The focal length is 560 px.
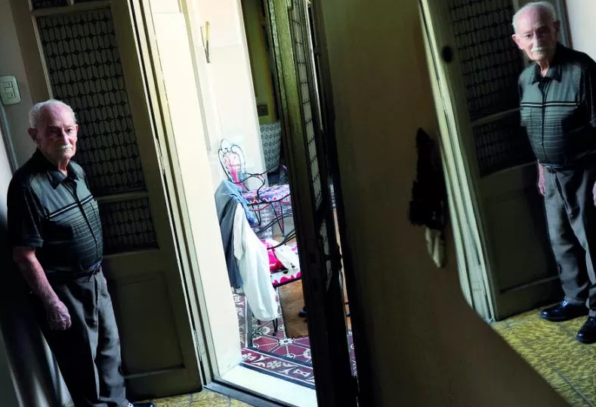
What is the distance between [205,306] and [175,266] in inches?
13.0

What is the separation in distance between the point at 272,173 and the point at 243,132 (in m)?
1.04

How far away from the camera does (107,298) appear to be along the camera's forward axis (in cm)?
268

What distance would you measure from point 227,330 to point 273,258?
1376 mm

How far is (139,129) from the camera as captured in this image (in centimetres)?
270

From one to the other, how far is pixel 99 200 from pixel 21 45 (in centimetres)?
77

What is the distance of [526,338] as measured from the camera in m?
0.46

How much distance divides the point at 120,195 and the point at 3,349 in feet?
2.74

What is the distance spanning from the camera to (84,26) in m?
2.62

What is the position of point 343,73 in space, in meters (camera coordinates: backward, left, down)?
(-0.96, -0.08, -0.22)

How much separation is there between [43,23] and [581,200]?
273 cm

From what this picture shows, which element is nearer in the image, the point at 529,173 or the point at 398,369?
the point at 529,173

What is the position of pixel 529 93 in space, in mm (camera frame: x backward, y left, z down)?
(-386, -160, -76)

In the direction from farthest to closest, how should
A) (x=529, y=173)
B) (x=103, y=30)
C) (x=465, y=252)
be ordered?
1. (x=103, y=30)
2. (x=465, y=252)
3. (x=529, y=173)

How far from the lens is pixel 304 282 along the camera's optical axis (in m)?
1.36

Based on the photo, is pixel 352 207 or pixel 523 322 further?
pixel 352 207

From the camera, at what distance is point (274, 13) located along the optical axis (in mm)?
1248

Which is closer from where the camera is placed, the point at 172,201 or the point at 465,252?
the point at 465,252

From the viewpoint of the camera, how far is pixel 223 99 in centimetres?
696

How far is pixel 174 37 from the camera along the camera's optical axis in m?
2.97

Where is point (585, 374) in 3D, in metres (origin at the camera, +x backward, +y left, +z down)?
(-0.40, -0.21, 0.12)

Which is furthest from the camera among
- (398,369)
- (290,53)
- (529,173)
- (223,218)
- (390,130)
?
(223,218)

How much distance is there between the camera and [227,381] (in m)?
3.06
